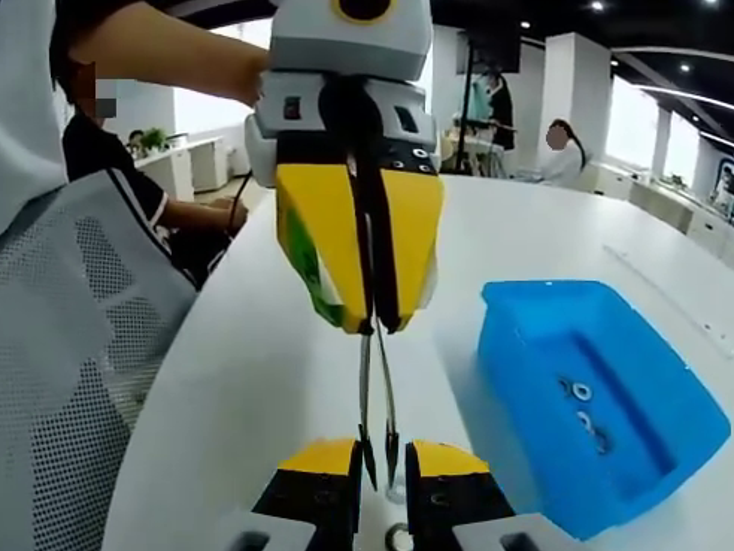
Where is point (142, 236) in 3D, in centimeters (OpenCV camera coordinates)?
(-21.1, -4.1, 24.0)

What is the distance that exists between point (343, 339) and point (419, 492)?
0.557 ft

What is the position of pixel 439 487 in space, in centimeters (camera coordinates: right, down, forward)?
(1.9, 5.6, 6.9)

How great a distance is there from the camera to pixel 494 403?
6.93 inches

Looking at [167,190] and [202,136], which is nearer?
[167,190]

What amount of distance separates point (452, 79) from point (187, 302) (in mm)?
4366

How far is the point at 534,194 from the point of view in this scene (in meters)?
0.704

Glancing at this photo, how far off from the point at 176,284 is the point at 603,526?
362mm

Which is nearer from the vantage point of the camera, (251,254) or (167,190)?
(251,254)

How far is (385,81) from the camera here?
14.2 cm

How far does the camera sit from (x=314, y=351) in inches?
8.72

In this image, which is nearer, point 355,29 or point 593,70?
point 355,29

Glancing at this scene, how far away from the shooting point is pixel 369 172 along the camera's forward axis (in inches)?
4.12

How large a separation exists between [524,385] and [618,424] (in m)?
0.090

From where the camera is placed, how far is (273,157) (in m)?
0.103

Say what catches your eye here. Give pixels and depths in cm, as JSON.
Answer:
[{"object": "washer", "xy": [399, 539], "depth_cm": 10.5}]

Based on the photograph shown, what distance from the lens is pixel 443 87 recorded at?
3.566 metres

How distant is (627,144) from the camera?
3282 mm
